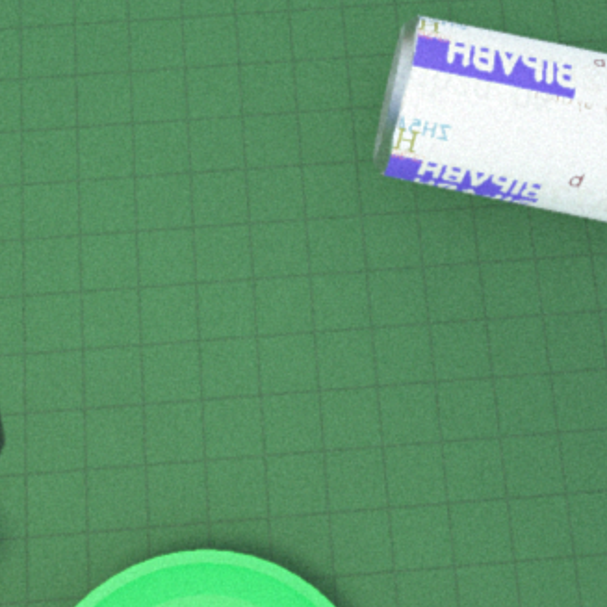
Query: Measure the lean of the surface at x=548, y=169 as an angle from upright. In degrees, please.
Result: 40°
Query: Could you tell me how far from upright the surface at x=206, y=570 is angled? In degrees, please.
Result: 52°
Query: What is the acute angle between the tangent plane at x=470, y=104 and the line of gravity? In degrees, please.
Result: 73°
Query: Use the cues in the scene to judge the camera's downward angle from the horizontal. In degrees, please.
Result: 84°
